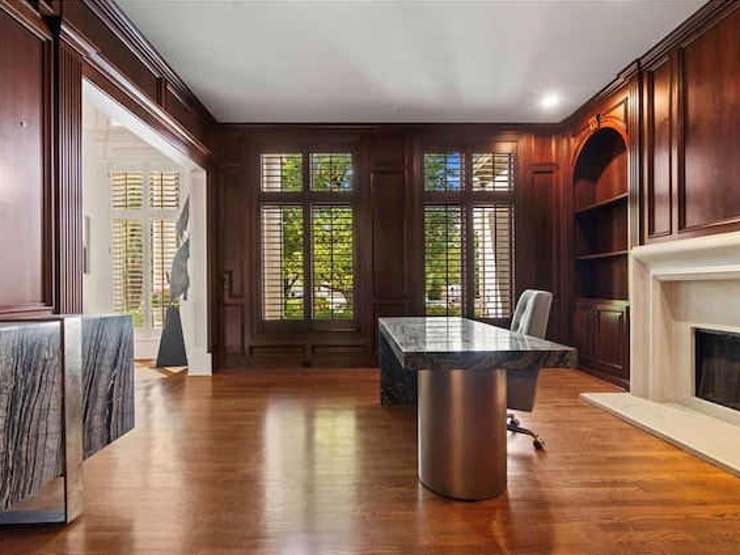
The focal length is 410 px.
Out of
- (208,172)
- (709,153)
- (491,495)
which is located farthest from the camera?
(208,172)

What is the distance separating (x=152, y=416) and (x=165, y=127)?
2.42 meters

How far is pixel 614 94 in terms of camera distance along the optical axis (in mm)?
3924

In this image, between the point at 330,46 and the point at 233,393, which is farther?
the point at 233,393

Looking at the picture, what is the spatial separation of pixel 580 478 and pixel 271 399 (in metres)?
2.40

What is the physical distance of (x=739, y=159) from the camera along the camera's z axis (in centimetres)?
263

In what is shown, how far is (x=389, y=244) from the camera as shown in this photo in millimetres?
4843

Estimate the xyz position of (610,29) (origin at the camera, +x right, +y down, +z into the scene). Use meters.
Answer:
(1.77, -1.83, 3.04)

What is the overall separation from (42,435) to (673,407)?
12.7 ft

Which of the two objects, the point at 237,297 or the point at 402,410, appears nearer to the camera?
the point at 402,410

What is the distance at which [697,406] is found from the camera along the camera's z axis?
304cm

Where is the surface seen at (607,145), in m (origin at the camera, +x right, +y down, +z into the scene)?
(2.58, -1.43, 4.49)

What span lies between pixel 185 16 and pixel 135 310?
400 cm

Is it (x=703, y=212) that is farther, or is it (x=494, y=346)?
(x=703, y=212)

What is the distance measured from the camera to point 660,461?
2232mm

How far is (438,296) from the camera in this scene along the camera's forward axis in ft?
15.9

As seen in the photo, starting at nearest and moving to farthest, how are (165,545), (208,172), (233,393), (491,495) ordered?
1. (165,545)
2. (491,495)
3. (233,393)
4. (208,172)

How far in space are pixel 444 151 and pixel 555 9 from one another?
2185 mm

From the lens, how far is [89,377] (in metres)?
1.88

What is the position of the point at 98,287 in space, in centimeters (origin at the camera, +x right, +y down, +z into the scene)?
(-360, 13, 548)

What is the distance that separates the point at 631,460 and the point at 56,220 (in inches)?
135

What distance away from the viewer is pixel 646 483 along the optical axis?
198cm

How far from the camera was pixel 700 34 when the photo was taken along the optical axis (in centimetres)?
291
